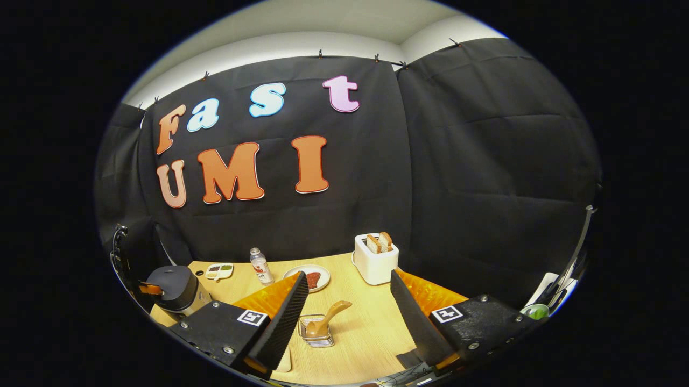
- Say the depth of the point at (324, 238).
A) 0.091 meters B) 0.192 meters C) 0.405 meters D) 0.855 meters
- D
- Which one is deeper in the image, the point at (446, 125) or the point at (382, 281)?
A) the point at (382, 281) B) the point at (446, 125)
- B
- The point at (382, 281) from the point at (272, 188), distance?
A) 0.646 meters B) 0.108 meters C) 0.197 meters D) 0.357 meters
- A
